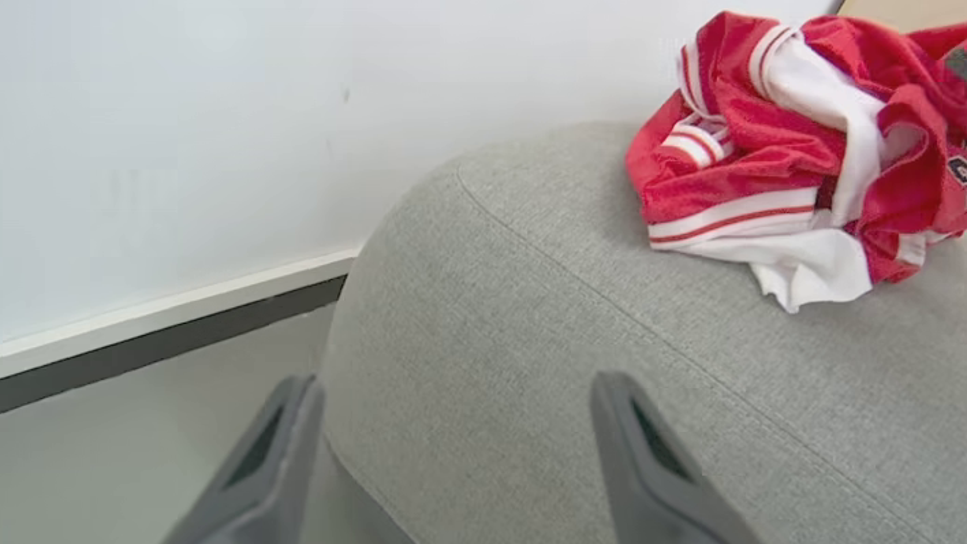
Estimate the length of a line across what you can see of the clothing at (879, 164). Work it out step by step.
Physical span ≈ 14.5 cm
Endpoints: (879, 281), (881, 24)
Span in pixels = sqrt((881 - 879)^2 + (281 - 24)^2) = 257 px
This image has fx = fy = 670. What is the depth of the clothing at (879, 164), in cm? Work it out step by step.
Depth = focal length * physical span / span in pixels = 670 * 14.5 / 257 = 37.8 cm
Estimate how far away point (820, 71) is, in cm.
35.8
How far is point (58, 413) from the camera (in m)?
0.574
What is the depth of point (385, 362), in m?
0.423
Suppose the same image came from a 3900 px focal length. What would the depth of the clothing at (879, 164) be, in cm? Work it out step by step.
Depth = focal length * physical span / span in pixels = 3900 * 14.5 / 257 = 220.0 cm
